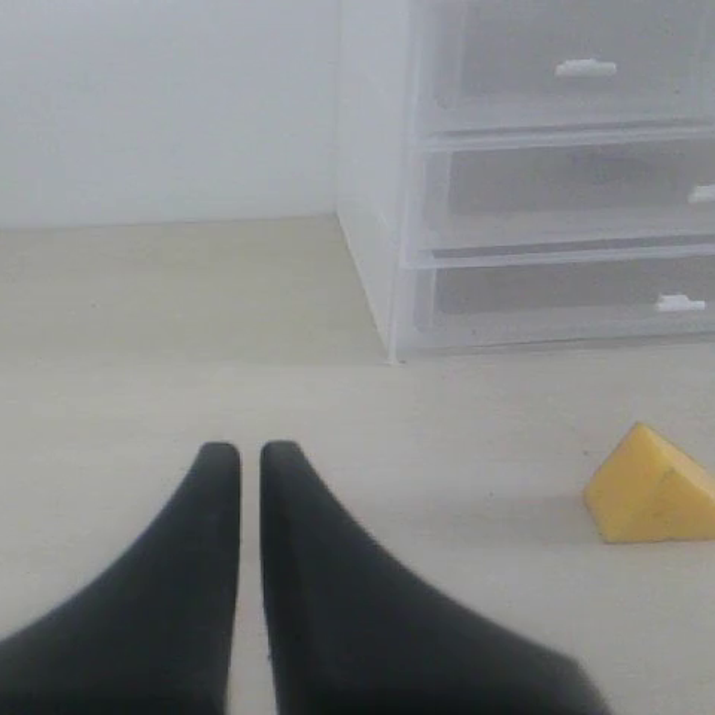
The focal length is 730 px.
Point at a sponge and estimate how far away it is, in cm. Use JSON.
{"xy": [659, 489], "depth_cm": 32.9}
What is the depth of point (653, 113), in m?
0.401
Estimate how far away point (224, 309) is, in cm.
55.0
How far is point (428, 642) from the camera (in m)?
0.060
